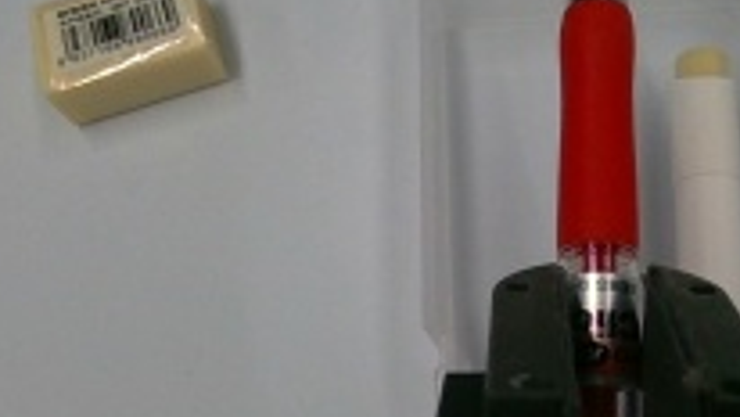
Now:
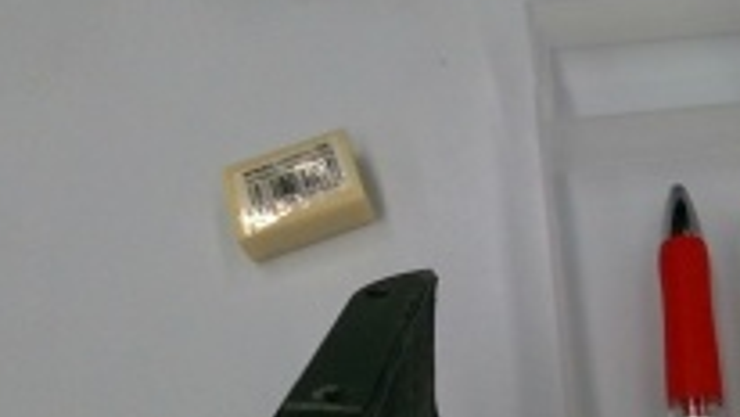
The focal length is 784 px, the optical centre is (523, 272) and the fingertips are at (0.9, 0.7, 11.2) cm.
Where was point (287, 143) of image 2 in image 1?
out of view
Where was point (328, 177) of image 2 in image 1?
[163, 21]
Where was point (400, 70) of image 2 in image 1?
out of view
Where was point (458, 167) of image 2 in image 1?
[332, 18]
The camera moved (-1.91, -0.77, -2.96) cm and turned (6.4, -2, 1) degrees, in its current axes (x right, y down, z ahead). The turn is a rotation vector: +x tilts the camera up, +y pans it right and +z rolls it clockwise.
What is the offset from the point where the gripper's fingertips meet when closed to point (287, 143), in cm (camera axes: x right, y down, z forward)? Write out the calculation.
Match in image 1: out of view, so can't triangulate
Estimated depth ≈ 21.1 cm
Right of the camera = (x − centre x) × depth / focal length = (287 − 523) × 21.1 / 784 = -6.4 cm
Down from the camera = (y − centre y) × depth / focal length = (143 − 272) × 21.1 / 784 = -3.5 cm
From the fingertips = (right, down, depth) − fingertips = (-6.4, -3.5, 21.1) − (0.9, 0.7, 11.2) = (-7.3, -4.2, 9.9) cm
Would closing now pinch that exact spot? no
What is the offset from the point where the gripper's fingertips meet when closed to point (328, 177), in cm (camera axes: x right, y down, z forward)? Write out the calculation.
Match in image 1: (163, 21)
Lens distortion: small
Without the rotation = (163, 21) rotated by (-6.4, 2, -1) degrees = (202, 123)
Shift in x = 202 − 328 = -126 px
Pixels from centre = 202 − 523 = -321 px
Depth = (focal length × move right − pixels from centre × move ahead) / shift = (784 × (-1.91) − (-321) × (-2.96)) / (-126) = (-1497.44 − 950.16) / (-126) = -2447.6 / (-126) = 19.4 cm
Right of the camera = (x − centre x) × depth / focal length = (328 − 523) × 19.4 / 784 = -4.8 cm
Down from the camera = (y − centre y) × depth / focal length = (177 − 272) × 19.4 / 784 = -2.4 cm
From the fingertips = (right, down, depth) − fingertips = (-4.8, -2.4, 19.4) − (0.9, 0.7, 11.2) = (-5.7, -3.1, 8.2) cm
Would closing now pinch that exact spot? no
